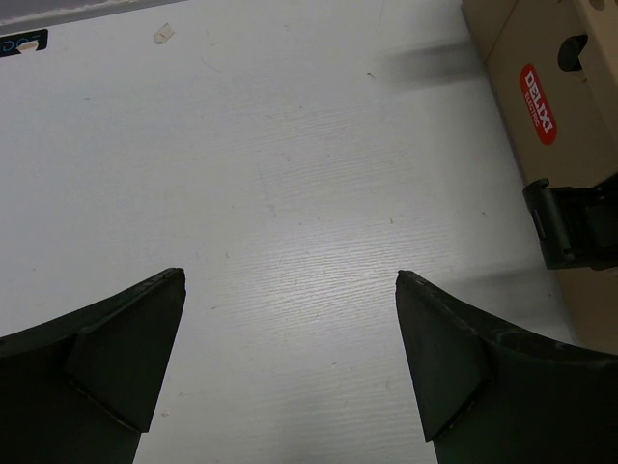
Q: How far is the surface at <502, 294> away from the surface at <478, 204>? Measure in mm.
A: Roughly 90 mm.
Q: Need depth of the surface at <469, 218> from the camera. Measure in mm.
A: Roughly 369 mm.
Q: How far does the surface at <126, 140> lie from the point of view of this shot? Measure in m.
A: Roughly 0.43 m.
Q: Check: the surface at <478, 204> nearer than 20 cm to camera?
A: No.
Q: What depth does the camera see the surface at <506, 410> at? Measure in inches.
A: Roughly 3 in.
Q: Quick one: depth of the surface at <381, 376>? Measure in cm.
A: Roughly 33 cm.
